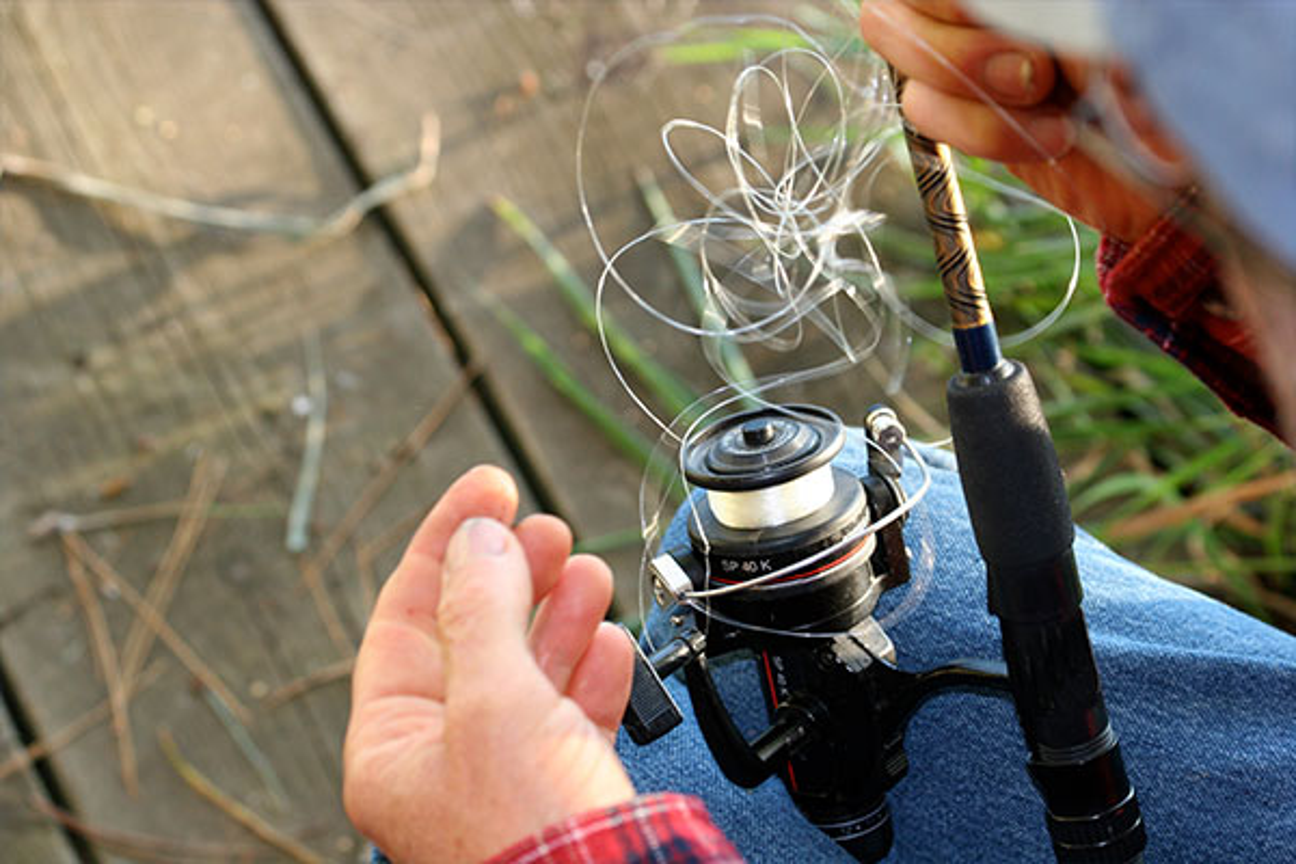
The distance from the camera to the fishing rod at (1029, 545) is 96.2 cm.
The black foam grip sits 96.1 cm from the camera.
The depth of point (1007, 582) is 97.3 cm.
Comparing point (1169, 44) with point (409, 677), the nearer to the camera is point (1169, 44).
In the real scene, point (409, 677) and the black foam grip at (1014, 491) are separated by 28.9 cm, point to point.
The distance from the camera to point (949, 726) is 111.1 cm.
